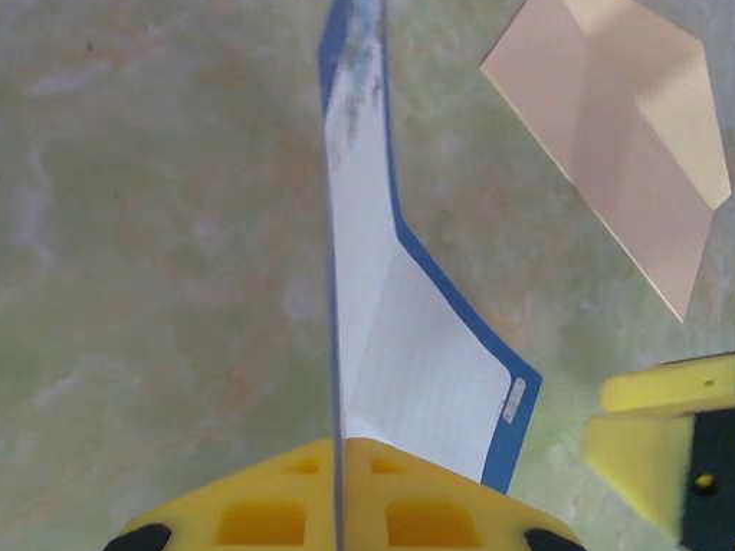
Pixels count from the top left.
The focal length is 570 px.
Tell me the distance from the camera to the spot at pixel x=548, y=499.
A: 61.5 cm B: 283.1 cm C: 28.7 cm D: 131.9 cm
C
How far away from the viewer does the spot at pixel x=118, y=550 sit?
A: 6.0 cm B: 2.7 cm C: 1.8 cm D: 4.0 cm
A
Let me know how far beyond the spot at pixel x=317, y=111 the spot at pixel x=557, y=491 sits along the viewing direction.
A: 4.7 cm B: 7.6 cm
A
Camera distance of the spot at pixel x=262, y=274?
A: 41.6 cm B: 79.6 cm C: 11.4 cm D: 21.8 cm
D
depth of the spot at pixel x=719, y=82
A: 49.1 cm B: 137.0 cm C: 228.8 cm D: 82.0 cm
A
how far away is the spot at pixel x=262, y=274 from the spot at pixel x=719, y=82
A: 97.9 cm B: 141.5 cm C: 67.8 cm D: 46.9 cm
D
